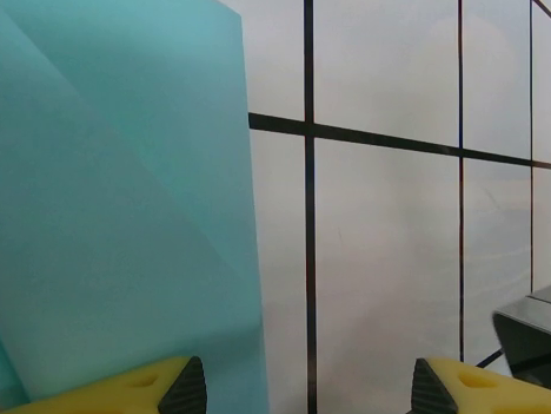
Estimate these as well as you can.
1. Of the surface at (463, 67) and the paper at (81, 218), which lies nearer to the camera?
paper at (81, 218)
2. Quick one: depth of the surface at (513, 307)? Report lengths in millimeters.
112
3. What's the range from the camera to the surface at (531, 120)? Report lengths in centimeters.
26.9
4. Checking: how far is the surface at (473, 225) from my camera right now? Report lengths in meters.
0.210
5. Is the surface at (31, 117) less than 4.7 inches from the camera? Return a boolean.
True
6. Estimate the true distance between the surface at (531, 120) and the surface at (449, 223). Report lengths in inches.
5.0
